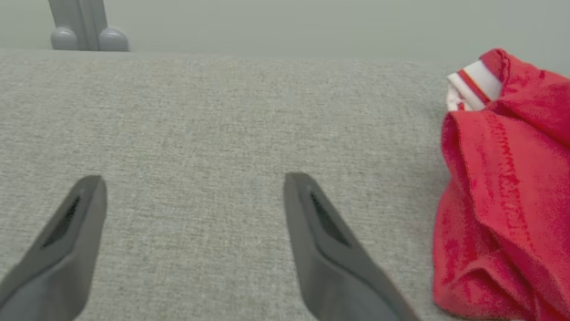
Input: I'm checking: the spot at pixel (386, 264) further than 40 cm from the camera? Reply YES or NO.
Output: NO
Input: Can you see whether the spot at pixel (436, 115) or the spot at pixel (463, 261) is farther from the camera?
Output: spot at pixel (436, 115)
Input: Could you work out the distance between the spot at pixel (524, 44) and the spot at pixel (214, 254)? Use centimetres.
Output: 58.5
